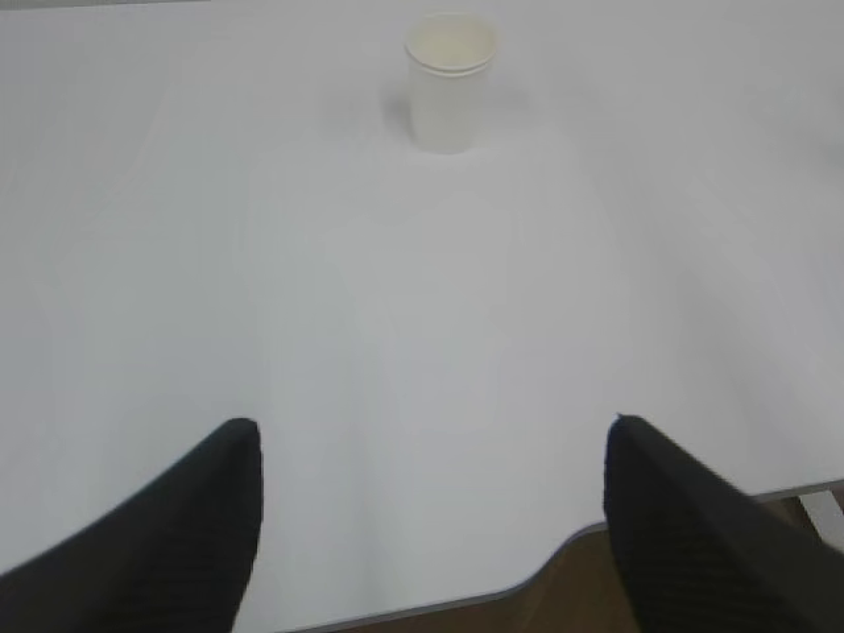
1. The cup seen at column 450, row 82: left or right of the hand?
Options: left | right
right
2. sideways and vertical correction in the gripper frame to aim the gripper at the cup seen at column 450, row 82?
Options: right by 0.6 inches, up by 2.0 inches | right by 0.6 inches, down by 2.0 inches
right by 0.6 inches, up by 2.0 inches
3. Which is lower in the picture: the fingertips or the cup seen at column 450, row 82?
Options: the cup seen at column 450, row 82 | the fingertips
the fingertips
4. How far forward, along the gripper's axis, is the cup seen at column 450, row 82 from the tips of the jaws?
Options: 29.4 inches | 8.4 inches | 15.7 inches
15.7 inches
